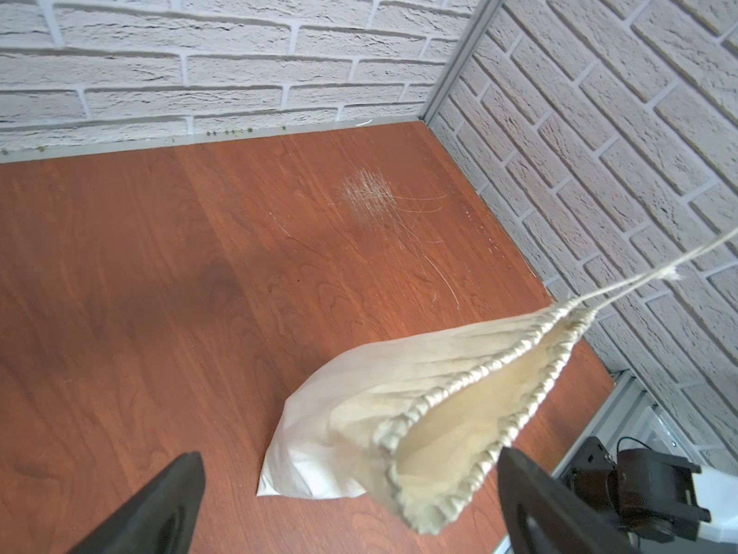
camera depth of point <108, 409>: 311 mm
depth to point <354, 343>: 460 mm
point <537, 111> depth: 667 mm
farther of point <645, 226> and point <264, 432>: point <645, 226>
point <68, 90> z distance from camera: 394 mm
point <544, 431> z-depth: 522 mm
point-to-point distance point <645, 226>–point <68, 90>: 929 mm
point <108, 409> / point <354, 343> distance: 298 mm
